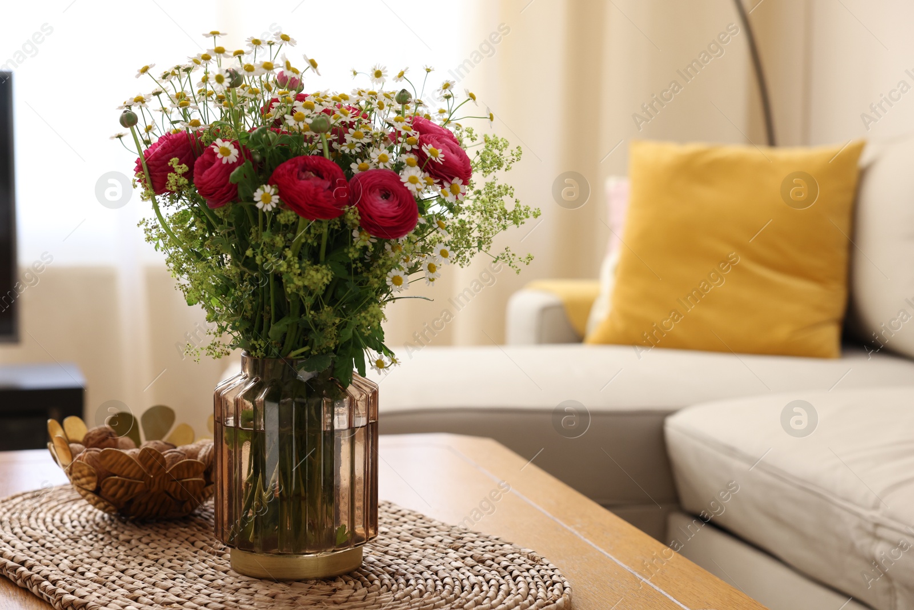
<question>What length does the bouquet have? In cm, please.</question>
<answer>around 36.9 cm</answer>
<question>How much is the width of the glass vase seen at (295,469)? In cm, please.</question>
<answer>around 14.1 cm</answer>
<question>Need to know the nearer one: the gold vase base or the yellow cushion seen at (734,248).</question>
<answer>the gold vase base</answer>
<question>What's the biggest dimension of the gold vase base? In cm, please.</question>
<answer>around 11.6 cm</answer>
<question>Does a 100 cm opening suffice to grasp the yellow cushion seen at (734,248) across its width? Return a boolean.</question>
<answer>true</answer>
